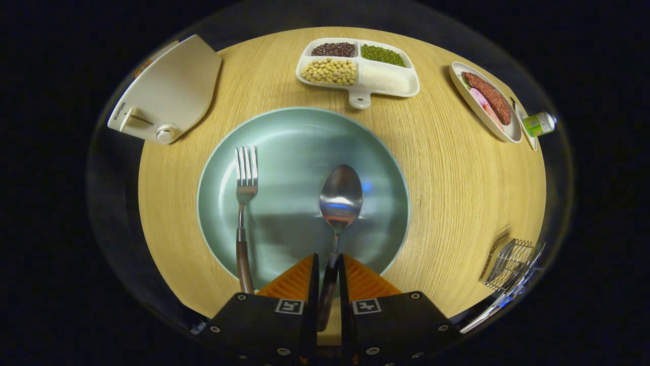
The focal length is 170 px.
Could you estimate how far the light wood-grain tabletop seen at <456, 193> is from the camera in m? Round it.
0.16
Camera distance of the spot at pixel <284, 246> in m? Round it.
0.15
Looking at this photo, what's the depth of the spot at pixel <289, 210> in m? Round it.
0.16
